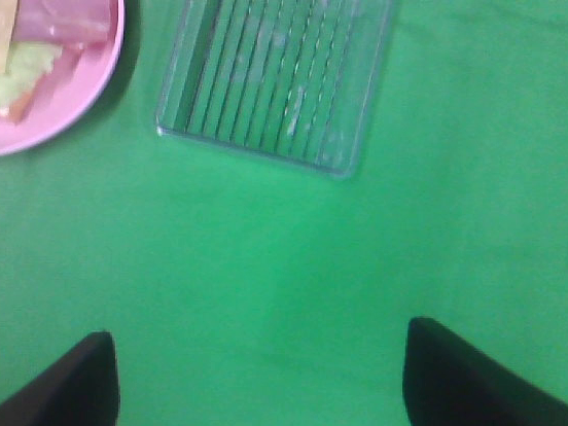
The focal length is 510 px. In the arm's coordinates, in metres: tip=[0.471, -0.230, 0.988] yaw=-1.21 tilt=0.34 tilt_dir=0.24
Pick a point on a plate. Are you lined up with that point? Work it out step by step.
Plate: at (65, 95)
Going straight down, the gripper lands at: (227, 260)
Offset right in the image: about -0.113 m
Offset up in the image: about 0.114 m
Image right, in the arm's axes = (cos(yaw), sin(yaw)) = (cos(-1.21), sin(-1.21)) = (0.353, -0.936)
Image up, in the arm's axes = (-sin(yaw), cos(yaw)) = (0.936, 0.353)
Move = offset right * image right + offset up * image up = -0.113 * (0.353, -0.936) + 0.114 * (0.936, 0.353) = (0.067, 0.146) m
New position = tip + move = (0.471, -0.230) + (0.067, 0.146) = (0.538, -0.084) m
Length of the move = sqrt(0.067^2 + 0.146^2) = 0.161 m
Lined up (within 0.02 m)? 0.161 >= 0.02, so no
